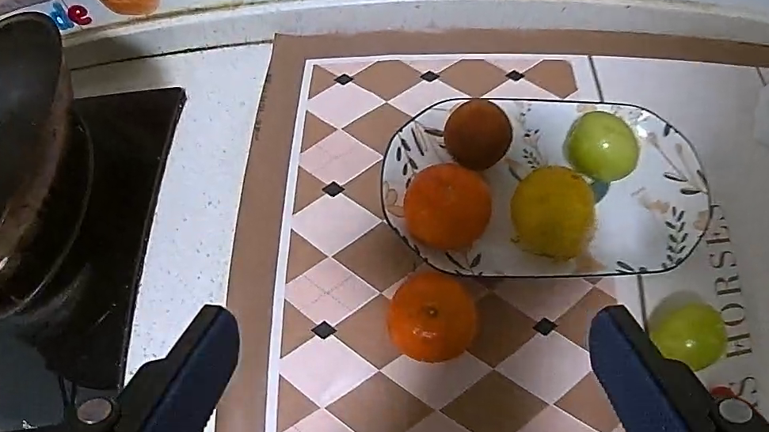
Which side of the orange @ column 445, row 198 would I tap, left or right as seen in the image, to move it closer to the green apple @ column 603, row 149?
Left.
Would a left-to-right scan of this photo reach the orange @ column 445, row 198 before the green apple?
Yes.
If this photo were printed on thin paper and viewed from the back against a light, which side would the lemon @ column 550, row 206 be on, right or left?
Left.
